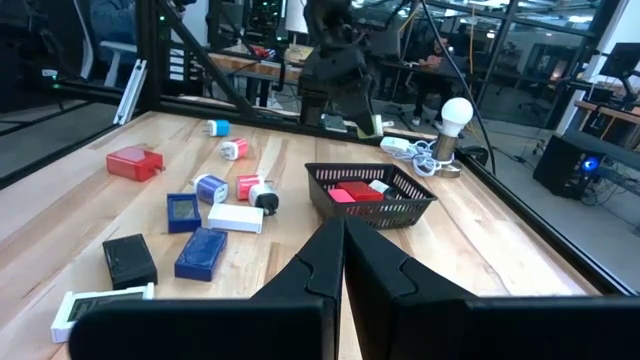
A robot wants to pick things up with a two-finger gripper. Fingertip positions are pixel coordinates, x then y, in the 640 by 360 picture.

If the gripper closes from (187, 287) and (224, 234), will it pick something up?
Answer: Yes

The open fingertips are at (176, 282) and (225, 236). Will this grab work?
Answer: Yes

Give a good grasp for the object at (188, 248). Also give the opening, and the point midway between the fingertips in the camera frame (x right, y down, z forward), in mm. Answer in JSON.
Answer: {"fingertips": [[175, 252], [230, 261]], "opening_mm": 57, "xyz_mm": [-118, 77, 329]}

